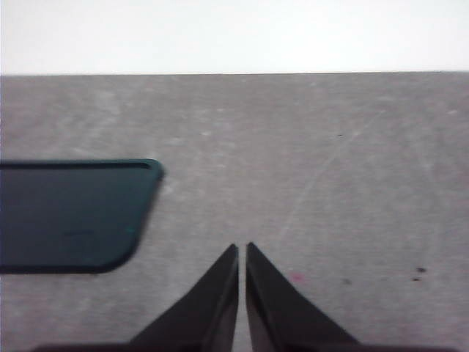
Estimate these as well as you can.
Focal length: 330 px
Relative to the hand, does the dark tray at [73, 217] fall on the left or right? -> left
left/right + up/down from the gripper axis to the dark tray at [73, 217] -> Left: 15.8 cm; down: 7.8 cm.
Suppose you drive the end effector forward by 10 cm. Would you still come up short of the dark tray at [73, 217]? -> Yes.
